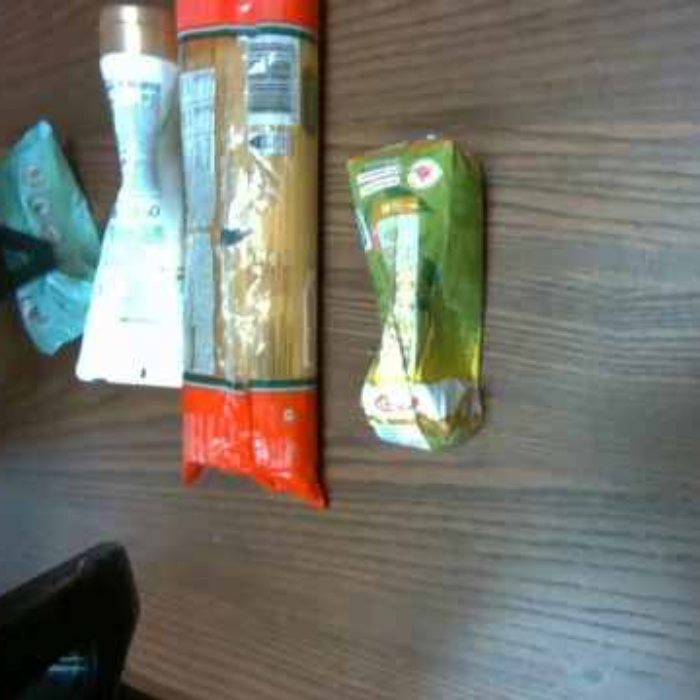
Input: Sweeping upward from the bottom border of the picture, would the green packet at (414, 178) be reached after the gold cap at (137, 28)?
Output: no
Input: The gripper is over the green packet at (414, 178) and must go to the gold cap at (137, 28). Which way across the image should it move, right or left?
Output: left
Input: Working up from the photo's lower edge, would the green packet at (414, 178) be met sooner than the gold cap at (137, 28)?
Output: yes
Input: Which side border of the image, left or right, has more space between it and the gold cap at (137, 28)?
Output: right
